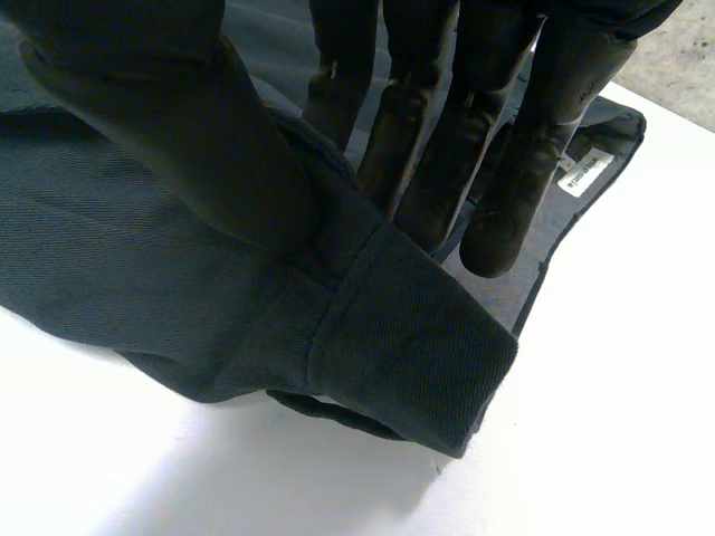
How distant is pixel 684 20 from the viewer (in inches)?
20.85

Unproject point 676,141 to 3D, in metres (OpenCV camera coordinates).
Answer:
(0.347, -0.132, 0.468)

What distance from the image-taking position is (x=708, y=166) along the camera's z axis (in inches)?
17.00

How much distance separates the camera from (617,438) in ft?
0.533

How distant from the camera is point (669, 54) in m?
0.549

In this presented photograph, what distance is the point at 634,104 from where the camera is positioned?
543mm

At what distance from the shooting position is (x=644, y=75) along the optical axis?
0.574 meters

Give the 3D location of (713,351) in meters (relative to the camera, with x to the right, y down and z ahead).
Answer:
(0.171, 0.041, 0.208)

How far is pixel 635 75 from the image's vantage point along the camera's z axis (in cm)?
58.0

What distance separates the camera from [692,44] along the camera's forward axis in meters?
0.533

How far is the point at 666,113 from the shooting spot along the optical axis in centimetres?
55.6
